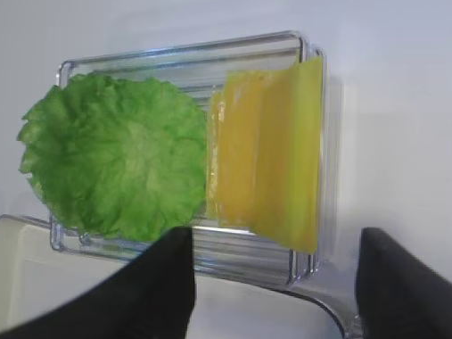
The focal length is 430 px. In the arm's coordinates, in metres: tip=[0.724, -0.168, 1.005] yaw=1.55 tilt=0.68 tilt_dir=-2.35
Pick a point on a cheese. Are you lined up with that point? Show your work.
Cheese: at (265, 165)
Where the gripper would land if lowered straight down: (411, 228)
Offset right in the image ≈ -0.073 m
Offset up in the image ≈ 0.036 m
Image right, in the arm's axes = (cos(yaw), sin(yaw)) = (cos(1.55), sin(1.55)) = (0.021, 1.000)
Image up, in the arm's axes = (-sin(yaw), cos(yaw)) = (-1.000, 0.021)
Move = offset right · image right + offset up · image up = -0.073 · (0.021, 1.000) + 0.036 · (-1.000, 0.021) = (-0.038, -0.072) m
New position = tip + move = (0.724, -0.168) + (-0.038, -0.072) = (0.686, -0.240) m
Distance to move = √((-0.038)² + (-0.072)²) = 0.081 m
Lined up (within 0.02 m)? 0.081 ≥ 0.02, so no
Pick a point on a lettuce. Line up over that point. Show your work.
Lettuce: at (114, 161)
Where the gripper would land if lowered straight down: (411, 228)
Offset right in the image ≈ -0.205 m
Offset up in the image ≈ 0.044 m
Image right, in the arm's axes = (cos(yaw), sin(yaw)) = (cos(1.55), sin(1.55)) = (0.021, 1.000)
Image up, in the arm's axes = (-sin(yaw), cos(yaw)) = (-1.000, 0.021)
Move = offset right · image right + offset up · image up = -0.205 · (0.021, 1.000) + 0.044 · (-1.000, 0.021) = (-0.048, -0.204) m
New position = tip + move = (0.724, -0.168) + (-0.048, -0.204) = (0.676, -0.372) m
Distance to move = √((-0.048)² + (-0.204)²) = 0.210 m
Already lined up (within 0.02 m)? 0.210 ≥ 0.02, so no
